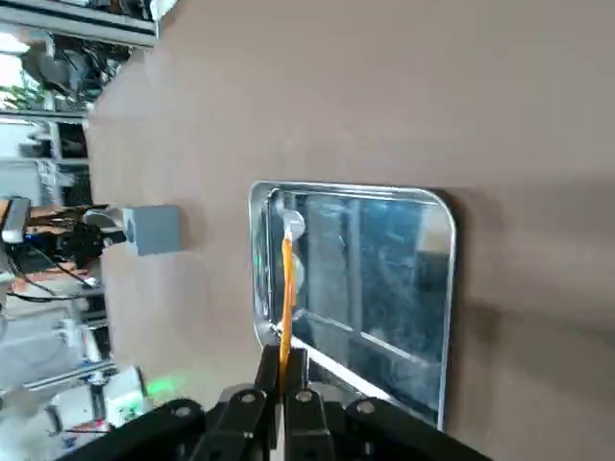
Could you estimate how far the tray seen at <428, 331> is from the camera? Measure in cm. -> 27.7
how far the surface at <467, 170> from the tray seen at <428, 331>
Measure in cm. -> 12.1
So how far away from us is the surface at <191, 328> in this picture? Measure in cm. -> 74.0
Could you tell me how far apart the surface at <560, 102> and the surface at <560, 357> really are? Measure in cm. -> 14.0
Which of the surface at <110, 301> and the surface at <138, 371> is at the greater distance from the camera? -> surface at <110, 301>
